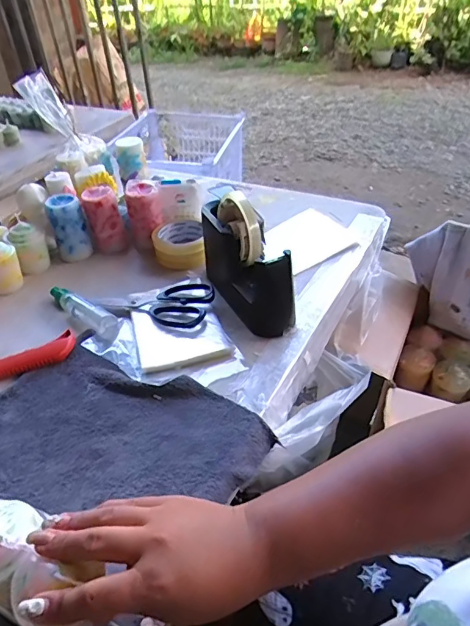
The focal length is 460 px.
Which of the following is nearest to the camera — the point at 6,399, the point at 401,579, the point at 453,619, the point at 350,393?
the point at 453,619

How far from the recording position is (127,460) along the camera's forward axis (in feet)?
1.409

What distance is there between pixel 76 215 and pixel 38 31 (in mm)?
2197

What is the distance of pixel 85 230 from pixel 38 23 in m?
2.162

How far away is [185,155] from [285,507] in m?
1.362

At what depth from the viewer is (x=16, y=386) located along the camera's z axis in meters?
0.516

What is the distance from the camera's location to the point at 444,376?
0.732 metres

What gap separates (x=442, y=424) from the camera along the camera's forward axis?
1.110ft

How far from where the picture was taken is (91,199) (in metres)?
0.682

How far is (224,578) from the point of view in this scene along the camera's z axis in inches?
11.28

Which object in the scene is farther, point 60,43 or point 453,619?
point 60,43

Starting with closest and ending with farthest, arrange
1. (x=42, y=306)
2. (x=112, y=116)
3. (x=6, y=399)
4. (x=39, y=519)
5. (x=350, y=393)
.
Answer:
1. (x=39, y=519)
2. (x=6, y=399)
3. (x=350, y=393)
4. (x=42, y=306)
5. (x=112, y=116)

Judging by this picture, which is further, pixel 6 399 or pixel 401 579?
pixel 6 399

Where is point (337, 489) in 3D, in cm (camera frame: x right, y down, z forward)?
(7.2, 12.4, 32.1)

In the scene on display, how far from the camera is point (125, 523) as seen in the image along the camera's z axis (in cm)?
29.7

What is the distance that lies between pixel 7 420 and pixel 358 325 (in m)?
0.461

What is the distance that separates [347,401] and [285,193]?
445 millimetres

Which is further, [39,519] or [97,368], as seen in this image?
[97,368]

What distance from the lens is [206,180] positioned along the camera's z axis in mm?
924

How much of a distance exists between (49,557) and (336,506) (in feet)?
0.626

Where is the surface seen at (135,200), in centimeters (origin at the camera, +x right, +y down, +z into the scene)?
(-15.1, -17.0, 69.0)

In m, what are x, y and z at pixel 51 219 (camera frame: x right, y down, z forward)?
(-0.275, -0.140, 0.685)

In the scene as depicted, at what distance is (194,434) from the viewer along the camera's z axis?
446mm
